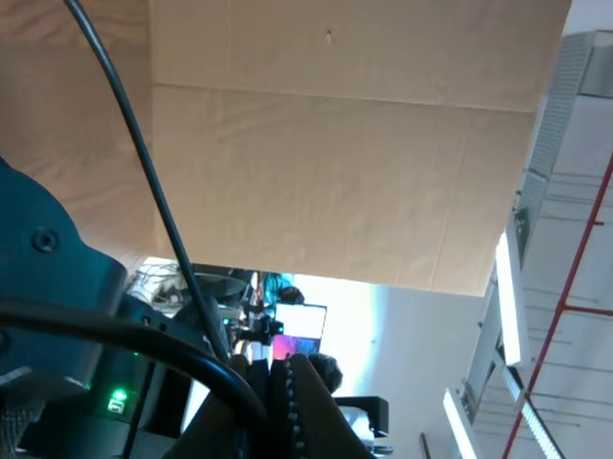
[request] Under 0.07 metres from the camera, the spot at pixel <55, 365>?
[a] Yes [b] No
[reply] [b] No
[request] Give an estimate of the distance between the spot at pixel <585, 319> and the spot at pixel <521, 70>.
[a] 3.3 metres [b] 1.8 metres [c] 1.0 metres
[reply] [a] 3.3 metres
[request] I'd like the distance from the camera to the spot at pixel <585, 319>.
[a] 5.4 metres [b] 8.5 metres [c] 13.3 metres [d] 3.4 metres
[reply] [d] 3.4 metres
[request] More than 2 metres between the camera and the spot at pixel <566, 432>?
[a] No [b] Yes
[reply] [b] Yes
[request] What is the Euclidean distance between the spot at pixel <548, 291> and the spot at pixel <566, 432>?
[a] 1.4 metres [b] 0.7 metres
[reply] [a] 1.4 metres
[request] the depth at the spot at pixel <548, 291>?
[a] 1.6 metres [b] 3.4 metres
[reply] [b] 3.4 metres
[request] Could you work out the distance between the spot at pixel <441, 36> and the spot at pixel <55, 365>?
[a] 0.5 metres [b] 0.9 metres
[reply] [b] 0.9 metres
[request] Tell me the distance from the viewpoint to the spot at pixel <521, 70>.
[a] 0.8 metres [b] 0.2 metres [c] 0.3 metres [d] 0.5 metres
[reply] [a] 0.8 metres
